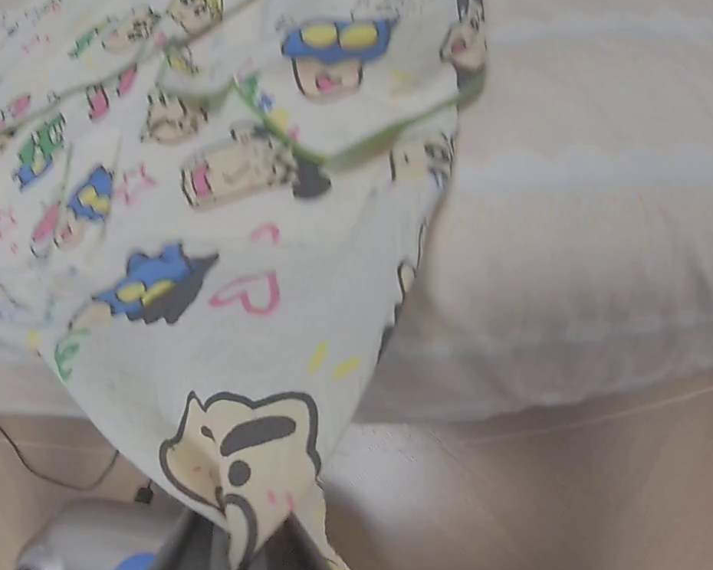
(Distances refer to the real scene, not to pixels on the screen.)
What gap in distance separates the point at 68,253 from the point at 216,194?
0.09 meters

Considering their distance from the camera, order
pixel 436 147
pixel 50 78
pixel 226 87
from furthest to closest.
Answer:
pixel 50 78
pixel 226 87
pixel 436 147

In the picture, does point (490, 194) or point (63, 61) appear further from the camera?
point (63, 61)

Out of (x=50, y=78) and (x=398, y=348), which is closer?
(x=398, y=348)

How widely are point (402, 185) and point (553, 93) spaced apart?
0.09m

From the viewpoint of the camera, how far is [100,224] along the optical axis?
0.552ft

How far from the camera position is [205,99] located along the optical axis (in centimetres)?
17.7

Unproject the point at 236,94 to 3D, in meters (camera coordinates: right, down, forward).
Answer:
(-0.053, -0.092, 0.173)

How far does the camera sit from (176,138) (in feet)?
0.57

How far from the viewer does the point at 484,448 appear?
543 millimetres

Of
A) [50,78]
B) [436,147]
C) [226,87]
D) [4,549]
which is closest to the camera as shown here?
[436,147]

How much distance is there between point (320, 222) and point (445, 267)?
0.170ft

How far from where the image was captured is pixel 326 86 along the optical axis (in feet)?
0.54

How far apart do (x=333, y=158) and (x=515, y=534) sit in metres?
0.55

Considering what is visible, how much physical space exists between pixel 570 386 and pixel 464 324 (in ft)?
0.24

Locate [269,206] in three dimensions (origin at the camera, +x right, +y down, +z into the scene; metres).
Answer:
(-0.033, -0.031, 0.153)

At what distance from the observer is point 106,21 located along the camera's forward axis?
22.9 cm

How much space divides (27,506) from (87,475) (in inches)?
7.04

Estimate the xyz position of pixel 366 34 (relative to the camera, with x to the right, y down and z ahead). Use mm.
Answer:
(10, -113, 168)

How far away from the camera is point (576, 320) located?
164mm

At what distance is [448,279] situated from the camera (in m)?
0.16

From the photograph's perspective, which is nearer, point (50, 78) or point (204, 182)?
point (204, 182)

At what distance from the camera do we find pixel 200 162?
0.16m
